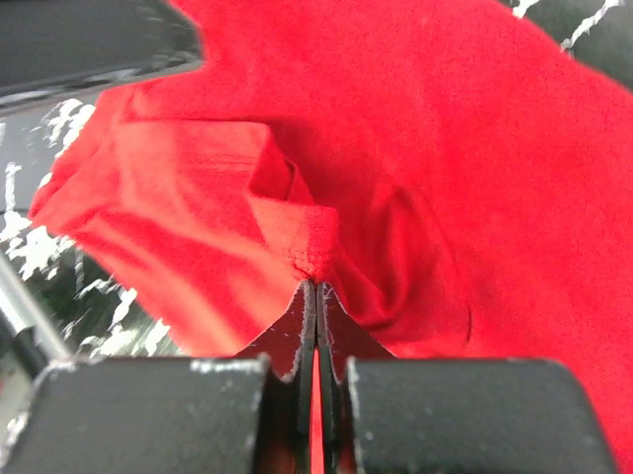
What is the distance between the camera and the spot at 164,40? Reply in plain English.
Its depth is about 0.11 m.
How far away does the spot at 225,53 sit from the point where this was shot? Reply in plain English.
0.20 m from the camera.
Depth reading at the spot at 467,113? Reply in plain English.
Somewhere near 0.16 m.
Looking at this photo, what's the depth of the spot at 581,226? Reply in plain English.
It's about 0.15 m away.
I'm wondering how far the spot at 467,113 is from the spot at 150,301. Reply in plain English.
My estimate is 0.21 m.
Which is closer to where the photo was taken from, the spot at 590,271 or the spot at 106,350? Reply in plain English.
I'd say the spot at 590,271.
